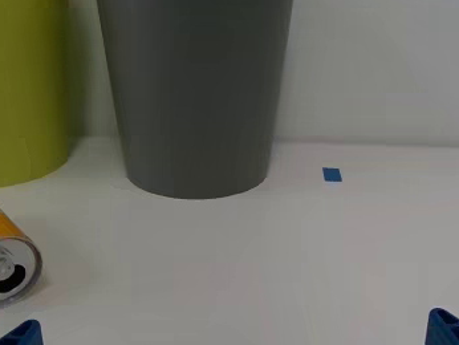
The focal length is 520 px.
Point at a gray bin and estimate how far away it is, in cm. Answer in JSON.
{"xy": [196, 64], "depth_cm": 44.9}
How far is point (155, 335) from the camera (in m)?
0.330
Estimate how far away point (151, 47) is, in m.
0.445
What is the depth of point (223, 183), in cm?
51.3
